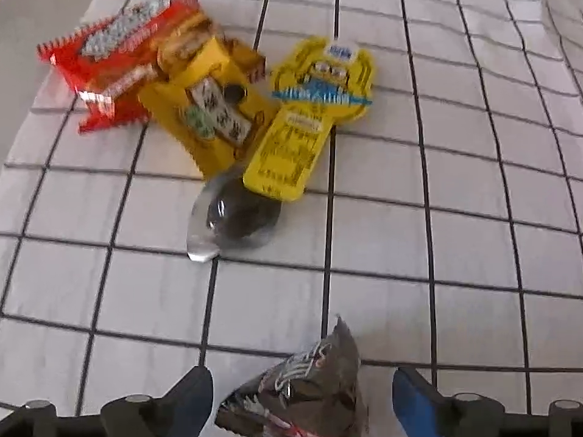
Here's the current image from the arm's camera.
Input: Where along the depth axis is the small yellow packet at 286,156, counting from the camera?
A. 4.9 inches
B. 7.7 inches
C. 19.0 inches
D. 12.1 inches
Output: B. 7.7 inches
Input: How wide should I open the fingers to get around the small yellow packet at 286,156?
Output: 1.0 inches
